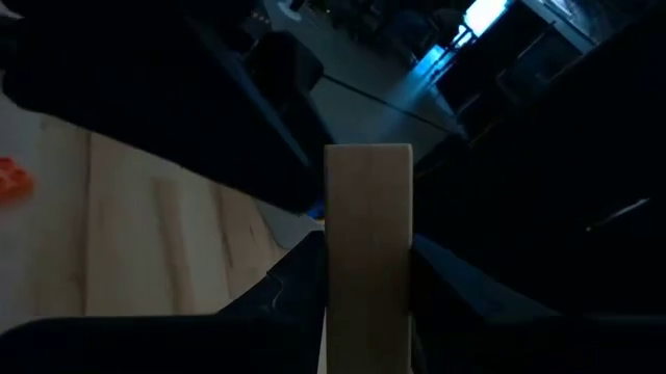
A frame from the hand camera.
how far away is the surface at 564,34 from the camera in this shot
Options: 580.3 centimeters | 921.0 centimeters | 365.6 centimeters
365.6 centimeters
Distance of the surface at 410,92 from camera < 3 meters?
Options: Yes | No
No
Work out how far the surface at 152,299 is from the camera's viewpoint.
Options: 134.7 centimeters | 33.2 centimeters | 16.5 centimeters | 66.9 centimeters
33.2 centimeters
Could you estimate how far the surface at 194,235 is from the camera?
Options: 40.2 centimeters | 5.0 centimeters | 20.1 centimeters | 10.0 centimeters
40.2 centimeters
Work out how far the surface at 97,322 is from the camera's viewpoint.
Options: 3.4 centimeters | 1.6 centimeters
3.4 centimeters
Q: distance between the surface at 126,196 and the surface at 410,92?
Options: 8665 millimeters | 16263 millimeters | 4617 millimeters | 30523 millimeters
4617 millimeters
